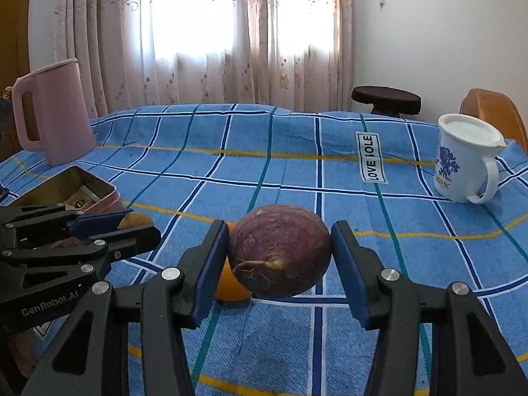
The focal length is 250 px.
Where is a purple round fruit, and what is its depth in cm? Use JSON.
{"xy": [280, 245], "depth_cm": 9.8}
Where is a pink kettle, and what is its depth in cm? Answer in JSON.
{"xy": [67, 137], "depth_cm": 38.4}
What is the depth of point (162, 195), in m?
0.297
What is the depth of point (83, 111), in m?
0.419
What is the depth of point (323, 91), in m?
2.101
